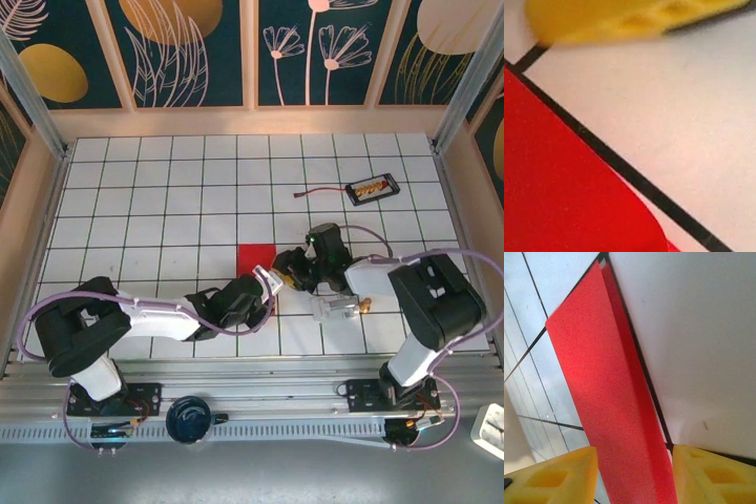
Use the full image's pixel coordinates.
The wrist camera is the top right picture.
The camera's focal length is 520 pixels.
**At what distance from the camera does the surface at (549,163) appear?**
13.6 centimetres

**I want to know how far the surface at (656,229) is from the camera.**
12.9 centimetres

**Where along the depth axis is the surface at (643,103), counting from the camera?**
14.3 centimetres

